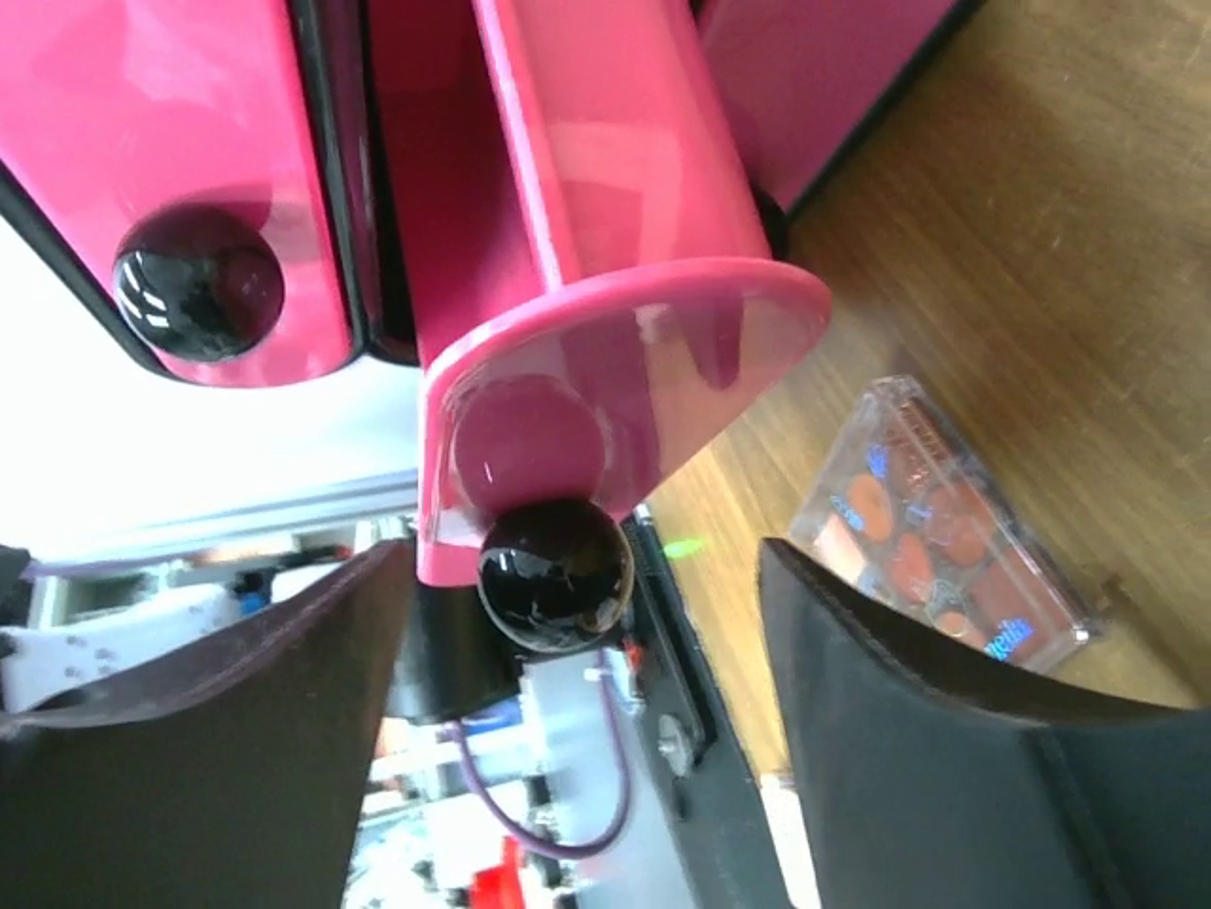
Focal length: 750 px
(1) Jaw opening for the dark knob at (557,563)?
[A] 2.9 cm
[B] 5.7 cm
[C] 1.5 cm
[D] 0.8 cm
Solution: A
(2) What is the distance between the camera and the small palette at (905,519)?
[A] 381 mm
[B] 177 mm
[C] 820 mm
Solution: B
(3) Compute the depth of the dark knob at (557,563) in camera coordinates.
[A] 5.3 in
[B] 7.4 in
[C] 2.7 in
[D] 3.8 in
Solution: A
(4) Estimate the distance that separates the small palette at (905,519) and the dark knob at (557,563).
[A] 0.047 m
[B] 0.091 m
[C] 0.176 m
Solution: B
